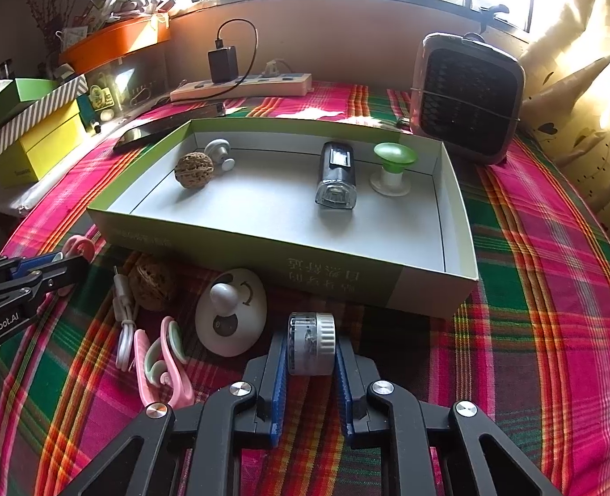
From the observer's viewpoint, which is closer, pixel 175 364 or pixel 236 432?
pixel 236 432

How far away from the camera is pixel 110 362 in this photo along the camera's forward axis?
4.51 inches

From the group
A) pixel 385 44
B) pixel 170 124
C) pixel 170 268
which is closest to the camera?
pixel 170 268

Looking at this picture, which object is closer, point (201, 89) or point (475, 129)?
point (475, 129)

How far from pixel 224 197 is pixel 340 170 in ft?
0.291

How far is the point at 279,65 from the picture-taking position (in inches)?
16.43

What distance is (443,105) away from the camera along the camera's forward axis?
0.736ft

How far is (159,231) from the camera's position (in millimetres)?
139

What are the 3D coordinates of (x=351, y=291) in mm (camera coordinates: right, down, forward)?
(23, 21, 132)

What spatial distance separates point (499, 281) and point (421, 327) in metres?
0.072

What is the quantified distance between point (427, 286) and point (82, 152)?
0.538 metres

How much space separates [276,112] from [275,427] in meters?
0.352

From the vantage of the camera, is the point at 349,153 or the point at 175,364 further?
the point at 349,153

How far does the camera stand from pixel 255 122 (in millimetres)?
232

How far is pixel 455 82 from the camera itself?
0.203 metres

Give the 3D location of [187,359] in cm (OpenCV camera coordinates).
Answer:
(-5.9, 5.4, 11.9)

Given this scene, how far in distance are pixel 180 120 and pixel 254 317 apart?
32.4 centimetres

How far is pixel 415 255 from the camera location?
16.0 centimetres

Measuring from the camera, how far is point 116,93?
1.363ft

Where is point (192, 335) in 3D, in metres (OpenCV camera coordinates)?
(-0.058, 0.044, 0.129)

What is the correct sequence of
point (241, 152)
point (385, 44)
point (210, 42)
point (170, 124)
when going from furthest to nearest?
point (210, 42) > point (385, 44) > point (170, 124) > point (241, 152)

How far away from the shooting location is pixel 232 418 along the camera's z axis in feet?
0.209

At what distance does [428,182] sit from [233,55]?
409 mm
